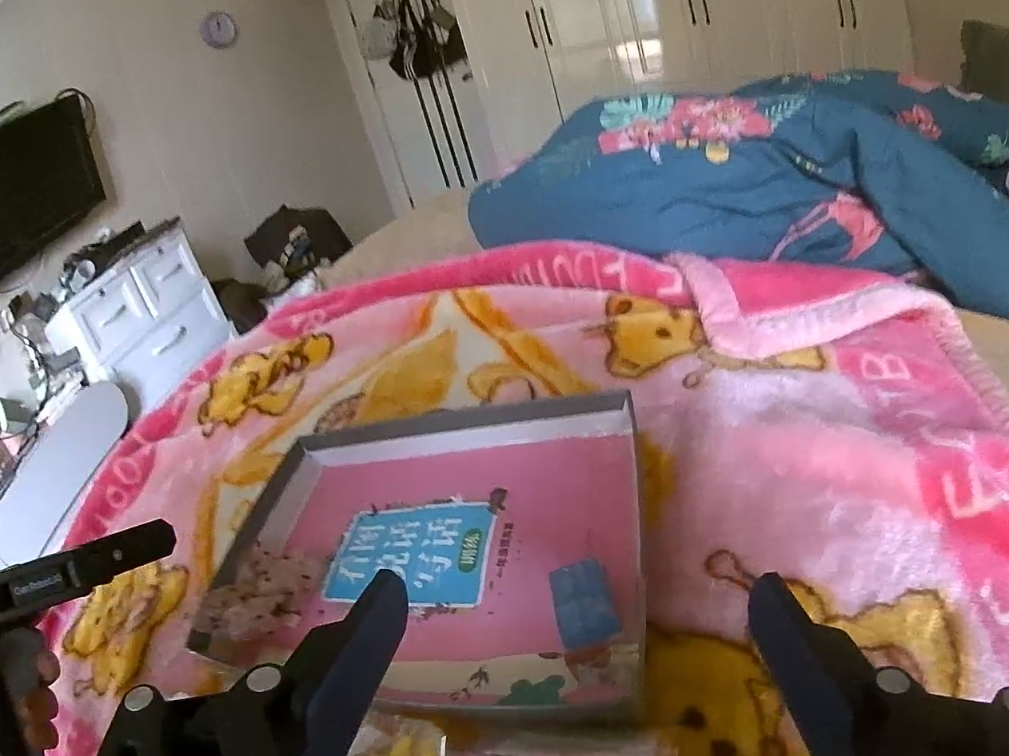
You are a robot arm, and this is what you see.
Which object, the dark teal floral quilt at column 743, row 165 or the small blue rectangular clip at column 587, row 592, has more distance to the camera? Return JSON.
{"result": "dark teal floral quilt"}

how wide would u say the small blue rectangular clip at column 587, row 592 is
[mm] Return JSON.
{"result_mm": 31}

